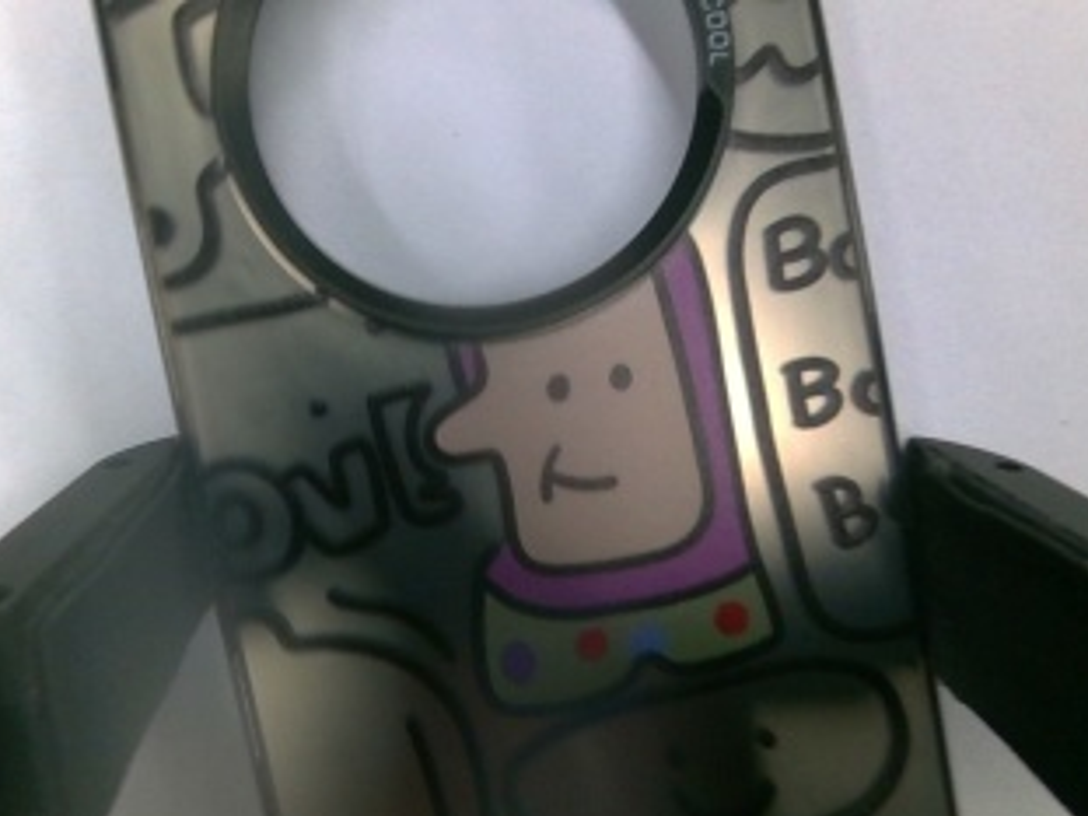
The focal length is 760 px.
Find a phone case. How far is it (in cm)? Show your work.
Location: (564, 607)
Edges: (200, 475), (879, 357)
Apparent size = sqrt((879 - 200)^2 + (475 - 357)^2) = 689 px
Physical size: about 6.8 cm
Distance from the camera = focal length * physical size / apparent size = 760 * 6.8 / 689 = 7.5 cm
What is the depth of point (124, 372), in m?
0.10
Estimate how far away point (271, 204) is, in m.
0.07
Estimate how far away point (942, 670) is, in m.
0.08
